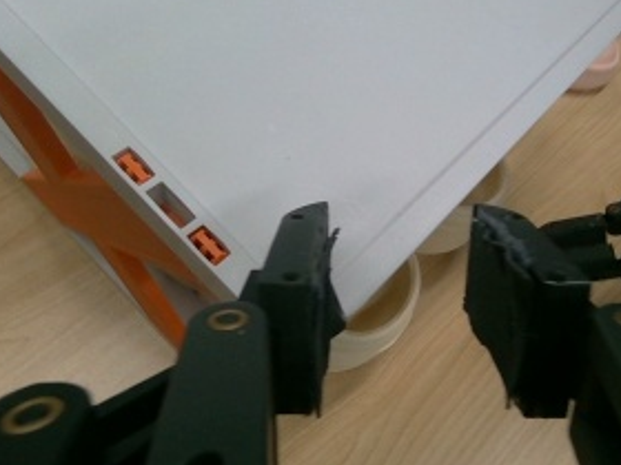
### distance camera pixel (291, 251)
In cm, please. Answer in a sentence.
The camera is 8.5 centimetres from pixel (291, 251).

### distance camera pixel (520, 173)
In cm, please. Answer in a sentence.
The camera is 37.6 centimetres from pixel (520, 173).

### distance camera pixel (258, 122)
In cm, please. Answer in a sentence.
The camera is 13.3 centimetres from pixel (258, 122).

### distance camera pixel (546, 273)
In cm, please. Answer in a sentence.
The camera is 7.2 centimetres from pixel (546, 273).

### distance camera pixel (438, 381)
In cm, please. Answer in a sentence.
The camera is 29.1 centimetres from pixel (438, 381).

